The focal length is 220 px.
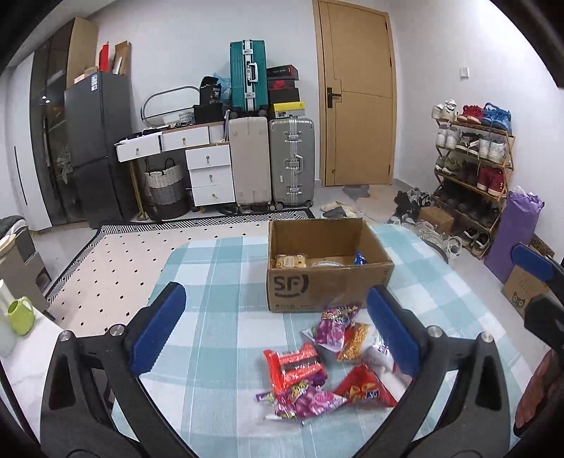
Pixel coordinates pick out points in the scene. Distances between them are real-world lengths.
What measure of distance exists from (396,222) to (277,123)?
3.697 feet

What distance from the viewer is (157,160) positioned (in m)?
1.845

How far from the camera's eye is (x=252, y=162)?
5.293 feet

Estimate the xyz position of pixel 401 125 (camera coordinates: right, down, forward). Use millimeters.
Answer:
(1453, -1116, 2026)

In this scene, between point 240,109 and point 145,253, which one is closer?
point 145,253

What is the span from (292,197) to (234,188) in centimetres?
46.7

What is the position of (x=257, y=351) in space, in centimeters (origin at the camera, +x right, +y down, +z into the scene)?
(-2.8, 19.7, 28.5)

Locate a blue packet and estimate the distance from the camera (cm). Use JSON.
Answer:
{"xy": [359, 259], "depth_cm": 37.5}

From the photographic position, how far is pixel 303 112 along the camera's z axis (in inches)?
63.26

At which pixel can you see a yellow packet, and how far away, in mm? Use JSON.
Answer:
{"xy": [288, 261], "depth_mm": 432}

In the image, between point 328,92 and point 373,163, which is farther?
point 373,163

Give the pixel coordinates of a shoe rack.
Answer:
(472, 169)

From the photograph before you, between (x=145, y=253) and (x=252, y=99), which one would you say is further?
(x=252, y=99)

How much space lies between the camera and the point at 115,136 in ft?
4.681

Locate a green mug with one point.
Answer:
(21,315)

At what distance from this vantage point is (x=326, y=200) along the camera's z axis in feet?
6.329

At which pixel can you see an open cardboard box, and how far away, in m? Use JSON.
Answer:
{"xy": [327, 278], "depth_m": 0.309}

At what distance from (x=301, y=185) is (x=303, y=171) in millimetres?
113

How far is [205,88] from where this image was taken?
4.455 feet

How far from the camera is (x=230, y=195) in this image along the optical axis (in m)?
1.731

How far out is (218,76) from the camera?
151.8 cm

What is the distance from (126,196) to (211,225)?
940mm
